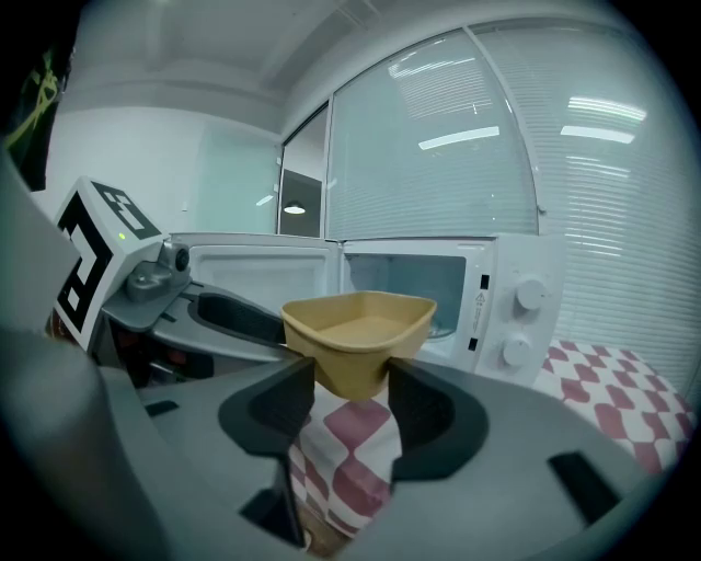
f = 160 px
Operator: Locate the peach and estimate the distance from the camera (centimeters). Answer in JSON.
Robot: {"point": null, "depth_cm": null}
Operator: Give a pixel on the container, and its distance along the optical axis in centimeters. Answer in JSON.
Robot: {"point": [356, 328], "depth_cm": 17.4}
